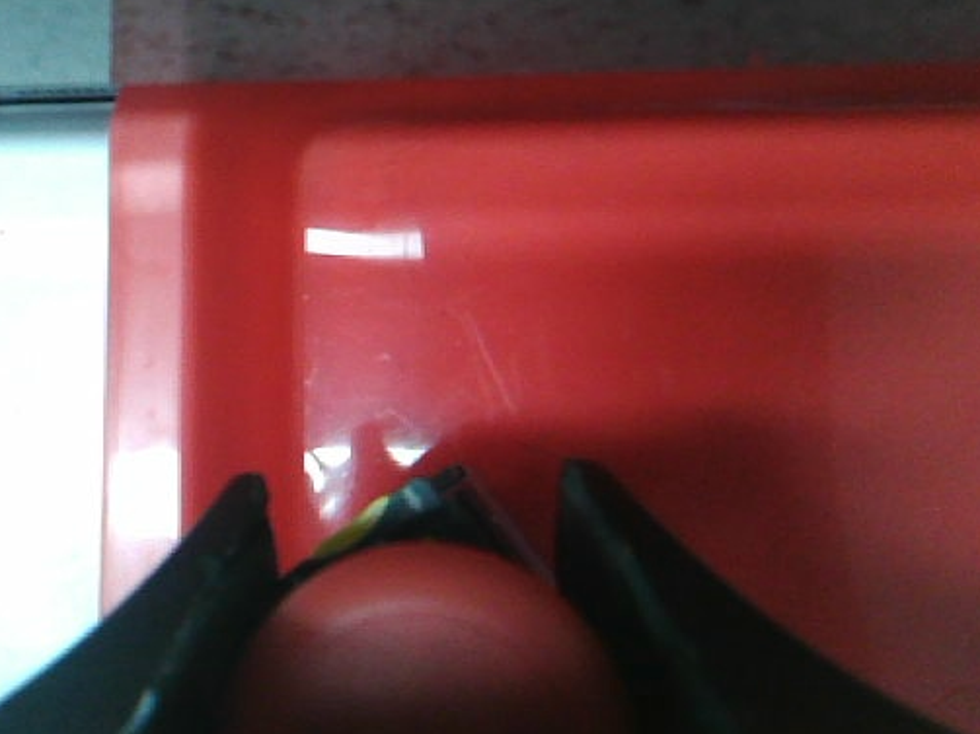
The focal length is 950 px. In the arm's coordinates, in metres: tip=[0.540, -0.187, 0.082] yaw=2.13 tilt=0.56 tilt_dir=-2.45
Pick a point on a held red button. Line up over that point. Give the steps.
Held red button: pixel (427, 666)
Going straight down, the gripper lands at: (427, 544)
Error right in the picture ~ 0.003 m
Error up in the picture ~ -0.008 m
Picture right, in the arm's axes = (cos(yaw), sin(yaw)) = (cos(2.13), sin(2.13)) = (-0.531, 0.848)
Picture up, in the arm's axes = (-sin(yaw), cos(yaw)) = (-0.848, -0.531)
Move = error right * picture right + error up * picture up = 0.003 * (-0.531, 0.848) + (-0.008) * (-0.848, -0.531) = (0.005, 0.007) m
New position = tip + move = (0.540, -0.187) + (0.005, 0.007) = (0.545, -0.180) m
Distance to move = sqrt(0.005**2 + 0.007**2) = 0.009 m
Already lined up (within 0.02 m)? 0.009 < 0.02, so yes
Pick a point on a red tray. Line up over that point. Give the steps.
Red tray: pixel (667, 269)
Going straight down, the gripper lands at: (427, 544)
Error right in the picture ~ 0.040 m
Error up in the picture ~ 0.042 m
Picture right, in the arm's axes = (cos(yaw), sin(yaw)) = (cos(2.13), sin(2.13)) = (-0.531, 0.848)
Picture up, in the arm's axes = (-sin(yaw), cos(yaw)) = (-0.848, -0.531)
Move = error right * picture right + error up * picture up = 0.040 * (-0.531, 0.848) + 0.042 * (-0.848, -0.531) = (-0.057, 0.012) m
New position = tip + move = (0.540, -0.187) + (-0.057, 0.012) = (0.483, -0.175) m
Distance to move = sqrt((-0.057)**2 + 0.012**2) = 0.058 m
Already lined up (within 0.02 m)? 0.058 >= 0.02, so no
